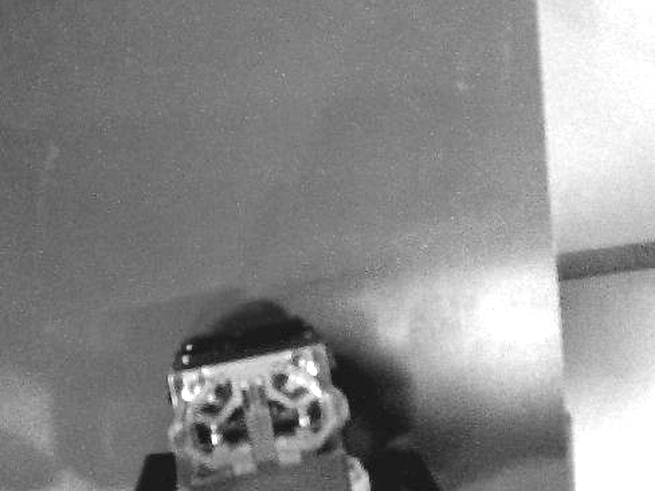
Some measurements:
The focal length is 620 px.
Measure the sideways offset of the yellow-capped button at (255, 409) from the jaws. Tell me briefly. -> 0.9 cm to the left, approximately.
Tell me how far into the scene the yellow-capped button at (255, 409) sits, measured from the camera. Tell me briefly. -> Close to 13.0 cm.
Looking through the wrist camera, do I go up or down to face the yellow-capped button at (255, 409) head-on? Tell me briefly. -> Up, toward the yellow-capped button at (255, 409).
